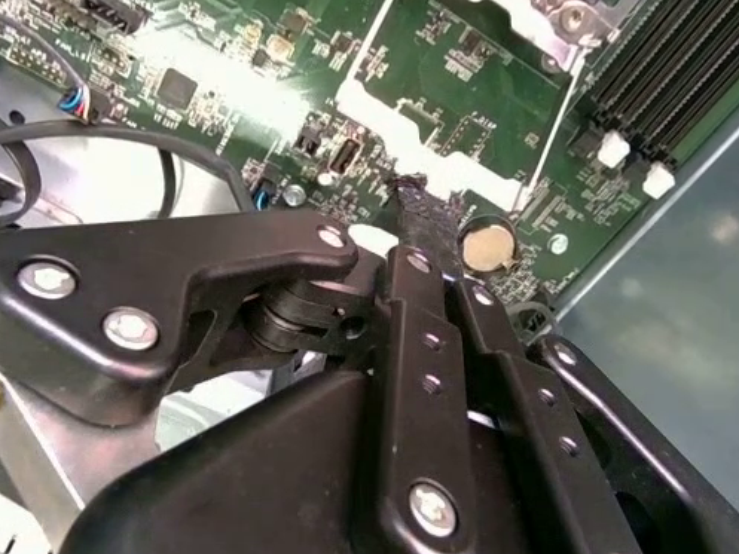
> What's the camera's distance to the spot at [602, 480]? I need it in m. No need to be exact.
0.08 m, roughly.
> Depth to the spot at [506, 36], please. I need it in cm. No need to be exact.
Maybe 19 cm.
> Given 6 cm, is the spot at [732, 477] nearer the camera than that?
No.
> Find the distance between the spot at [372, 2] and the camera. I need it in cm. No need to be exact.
Depth: 18 cm.
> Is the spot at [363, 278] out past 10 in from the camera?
No.
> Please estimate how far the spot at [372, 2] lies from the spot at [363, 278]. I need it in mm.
Around 104 mm.
